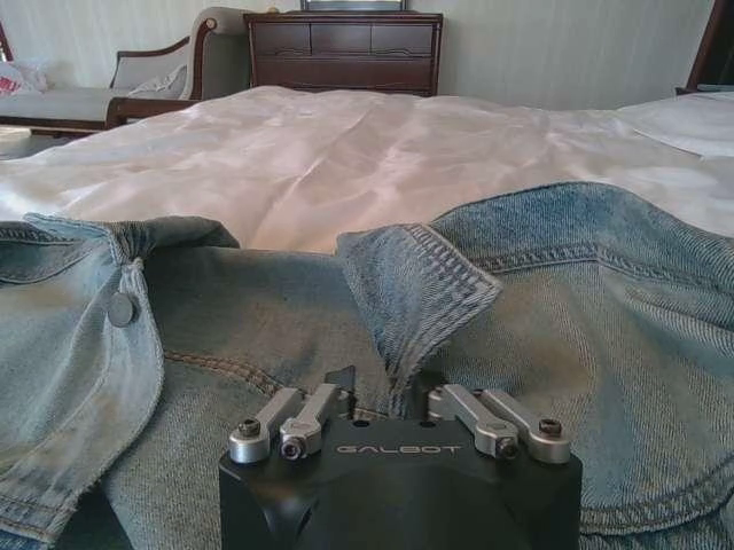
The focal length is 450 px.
The camera depth at the surface at (x=182, y=172) is 57 centimetres.
Looking through the camera, the surface at (x=45, y=287) is about 28 centimetres away.
From the lens, the surface at (x=170, y=59) is about 317 centimetres away.
